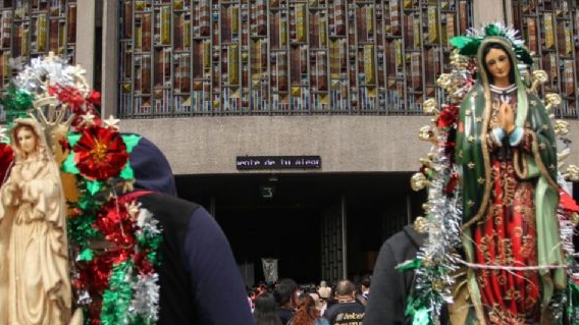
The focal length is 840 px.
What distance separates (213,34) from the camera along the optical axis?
74.6 ft

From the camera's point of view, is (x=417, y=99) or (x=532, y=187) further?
(x=417, y=99)

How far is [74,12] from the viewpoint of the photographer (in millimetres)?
22808

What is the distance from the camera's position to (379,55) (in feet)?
74.7

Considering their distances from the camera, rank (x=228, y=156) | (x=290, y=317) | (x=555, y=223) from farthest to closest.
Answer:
(x=228, y=156) → (x=290, y=317) → (x=555, y=223)

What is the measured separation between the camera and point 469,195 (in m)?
3.45

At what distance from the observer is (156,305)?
285cm

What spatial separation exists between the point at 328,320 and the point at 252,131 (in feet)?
39.6

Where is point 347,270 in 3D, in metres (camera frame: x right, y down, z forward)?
(1.80, 3.37, 26.04)

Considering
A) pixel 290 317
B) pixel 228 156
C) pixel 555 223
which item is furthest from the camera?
pixel 228 156

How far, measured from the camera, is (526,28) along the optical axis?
23570 millimetres

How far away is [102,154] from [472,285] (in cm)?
156

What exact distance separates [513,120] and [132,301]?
171cm

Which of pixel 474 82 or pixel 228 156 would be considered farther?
pixel 228 156

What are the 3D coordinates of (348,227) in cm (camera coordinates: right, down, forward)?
(202, 225, 2881)

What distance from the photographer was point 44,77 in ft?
10.4

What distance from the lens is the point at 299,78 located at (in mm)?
22514

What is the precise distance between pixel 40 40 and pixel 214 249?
70.5ft

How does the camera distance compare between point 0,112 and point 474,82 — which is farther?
point 0,112

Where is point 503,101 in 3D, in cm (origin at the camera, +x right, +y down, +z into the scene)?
(89, -26, 354)

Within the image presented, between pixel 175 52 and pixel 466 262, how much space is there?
19.9 m

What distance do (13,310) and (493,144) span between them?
197 centimetres

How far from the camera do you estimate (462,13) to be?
2328cm
